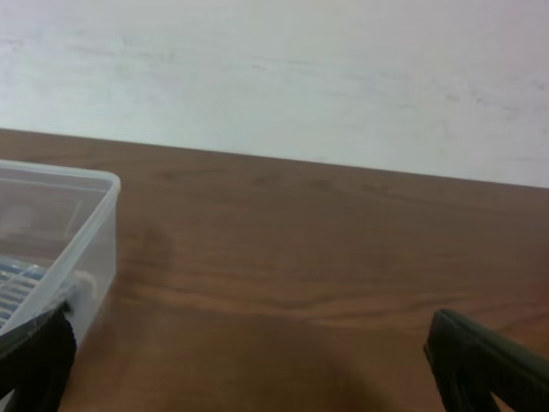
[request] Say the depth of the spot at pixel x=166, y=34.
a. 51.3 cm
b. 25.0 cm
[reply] a
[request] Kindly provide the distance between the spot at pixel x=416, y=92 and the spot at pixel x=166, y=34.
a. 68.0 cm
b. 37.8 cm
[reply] b
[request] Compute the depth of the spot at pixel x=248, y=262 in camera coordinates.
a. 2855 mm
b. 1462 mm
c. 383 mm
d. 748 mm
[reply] c
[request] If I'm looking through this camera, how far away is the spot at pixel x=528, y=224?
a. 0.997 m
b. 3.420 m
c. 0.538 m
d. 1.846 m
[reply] c
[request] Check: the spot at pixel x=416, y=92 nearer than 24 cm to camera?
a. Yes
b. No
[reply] b
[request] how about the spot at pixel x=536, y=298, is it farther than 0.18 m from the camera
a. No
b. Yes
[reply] b
